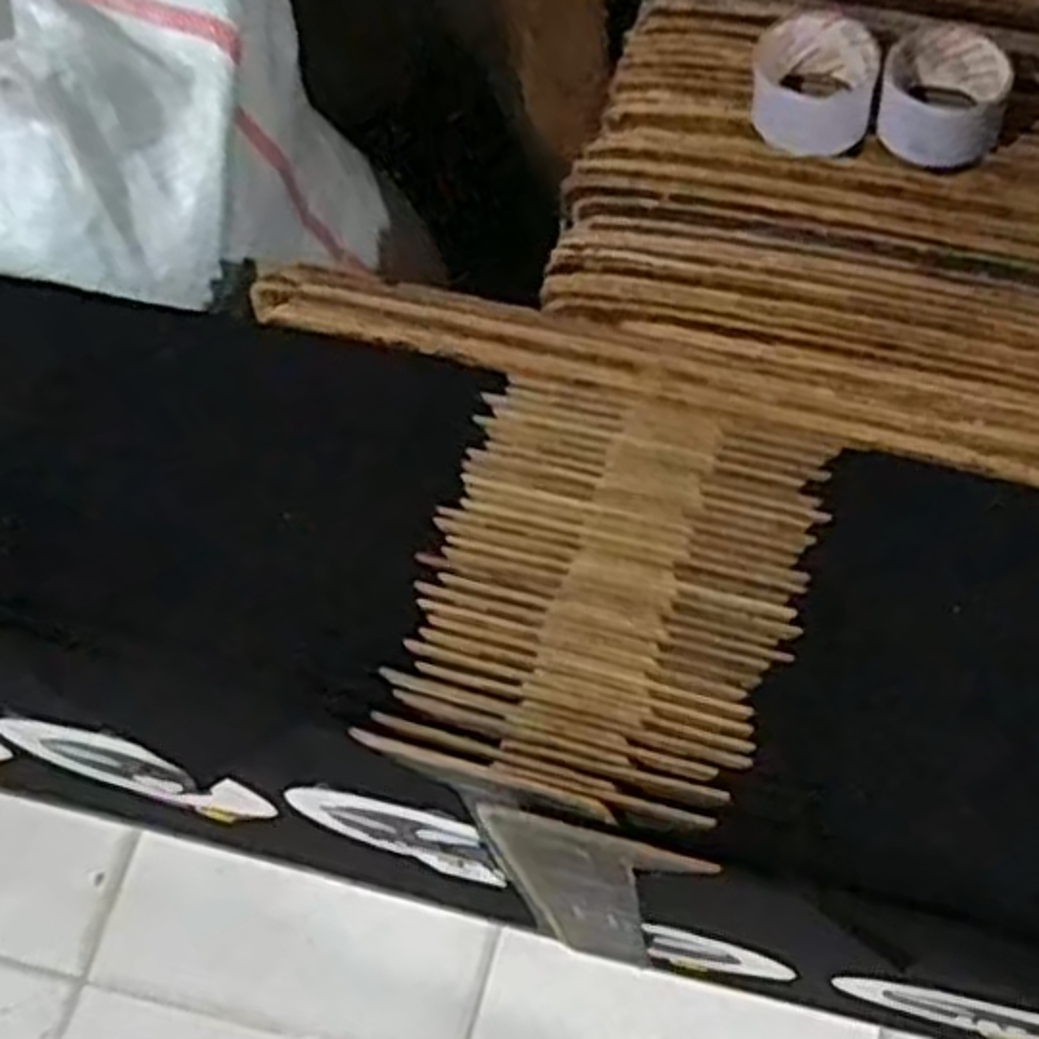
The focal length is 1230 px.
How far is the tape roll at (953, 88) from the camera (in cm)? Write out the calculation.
Endpoints: (945, 23), (945, 172)
Actual size ≈ 10.2 cm
Size in the image = 172 − 23 = 149 px
Depth = focal length × actual size / size in the image = 1230 × 10.2 / 149 = 84.2 cm
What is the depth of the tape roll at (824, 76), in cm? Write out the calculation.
Endpoints: (816, 11), (816, 159)
Actual size ≈ 10.2 cm
Size in the image = 159 − 11 = 148 px
Depth = focal length × actual size / size in the image = 1230 × 10.2 / 148 = 84.8 cm
